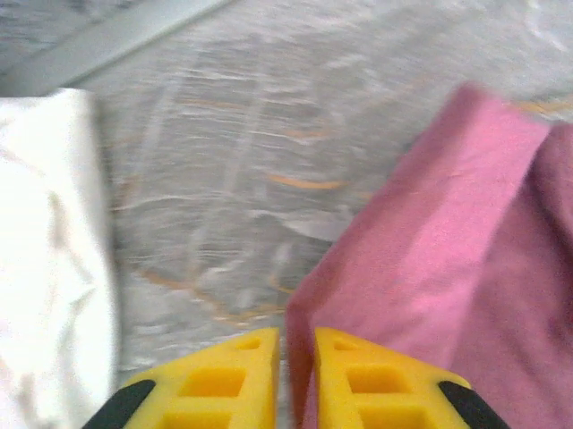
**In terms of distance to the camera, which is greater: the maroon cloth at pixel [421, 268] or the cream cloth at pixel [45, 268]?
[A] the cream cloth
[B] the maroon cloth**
A

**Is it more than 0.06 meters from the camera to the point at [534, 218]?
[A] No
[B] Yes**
B

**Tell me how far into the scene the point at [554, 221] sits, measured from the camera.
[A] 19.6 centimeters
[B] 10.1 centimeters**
B

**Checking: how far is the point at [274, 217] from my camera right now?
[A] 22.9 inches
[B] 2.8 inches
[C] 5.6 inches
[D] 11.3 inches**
C

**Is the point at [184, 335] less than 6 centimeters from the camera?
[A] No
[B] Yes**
A

